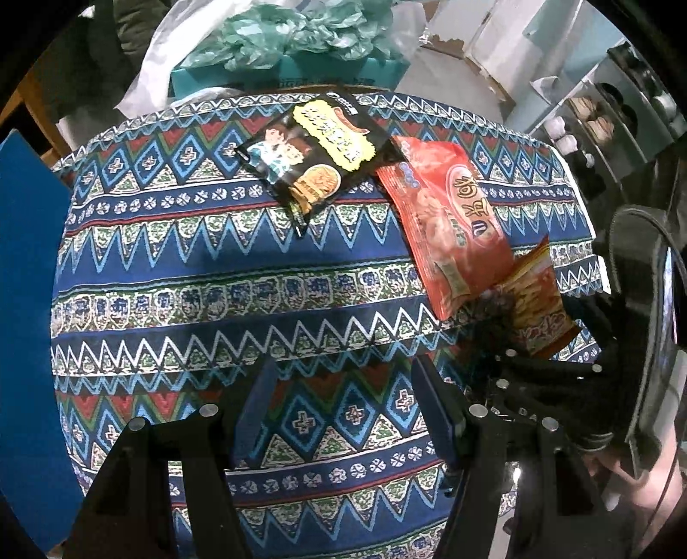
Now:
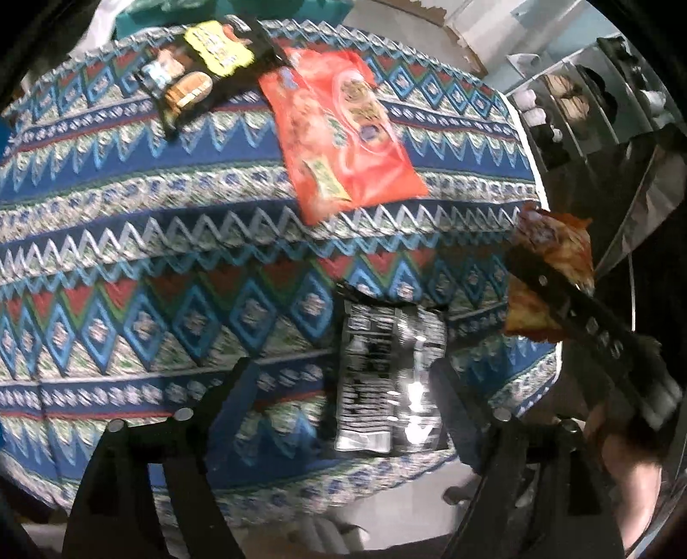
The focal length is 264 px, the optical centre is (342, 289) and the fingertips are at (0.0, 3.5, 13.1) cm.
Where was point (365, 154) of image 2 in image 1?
[479, 249]
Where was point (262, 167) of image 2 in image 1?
[395, 265]
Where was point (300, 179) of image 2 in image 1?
[431, 278]
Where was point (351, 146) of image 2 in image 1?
[468, 244]
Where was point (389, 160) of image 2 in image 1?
[497, 252]
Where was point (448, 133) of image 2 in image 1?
[525, 206]
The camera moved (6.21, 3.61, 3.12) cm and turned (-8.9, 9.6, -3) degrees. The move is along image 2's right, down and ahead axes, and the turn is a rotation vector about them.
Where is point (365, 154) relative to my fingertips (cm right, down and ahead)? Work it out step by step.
In image 1: (479, 249)
Lens distortion: too large to triangulate
Depth ≈ 16.3 cm
Right of the camera ≈ 1.6 cm
Down from the camera ≈ -9.2 cm
From the fingertips = (right, down, depth) - fingertips = (1.6, -9.2, 16.3) - (0.0, 3.5, 13.1) = (1.6, -12.7, 3.2) cm
Would closing now pinch that exact spot? no
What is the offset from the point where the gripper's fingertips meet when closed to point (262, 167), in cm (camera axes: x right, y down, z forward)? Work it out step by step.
In image 1: (395, 265)
Lens distortion: too large to triangulate
Depth ≈ 16.0 cm
Right of the camera ≈ -5.4 cm
Down from the camera ≈ -8.3 cm
From the fingertips = (right, down, depth) - fingertips = (-5.4, -8.3, 16.0) - (0.0, 3.5, 13.1) = (-5.4, -11.8, 2.9) cm
Would closing now pinch that exact spot? no
